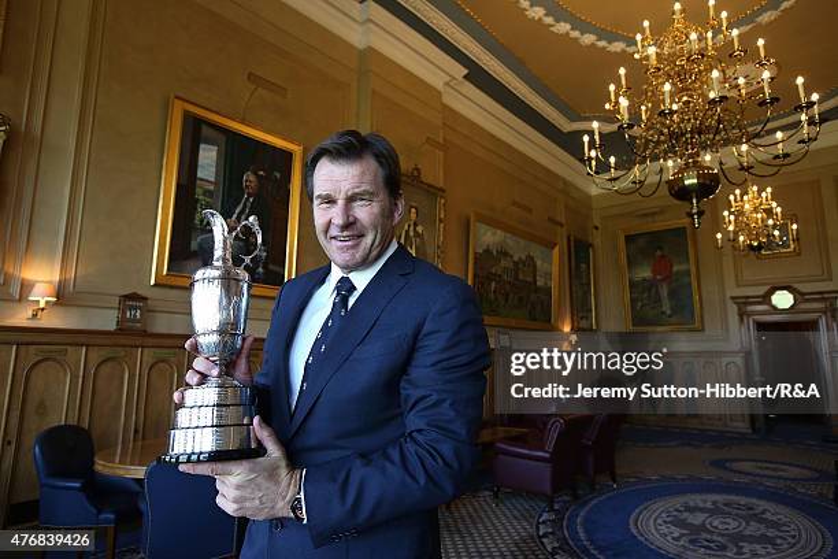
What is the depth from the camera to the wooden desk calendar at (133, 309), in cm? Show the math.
Opposite edges: (131, 292), (131, 331)
Physical span across the line of sight ≈ 33.0 cm
Span in pixels = 331 − 292 = 39 px
Focal length ≈ 500 px
Depth = focal length × physical span ÷ span in pixels = 500 × 33.0 ÷ 39 = 423.1 cm
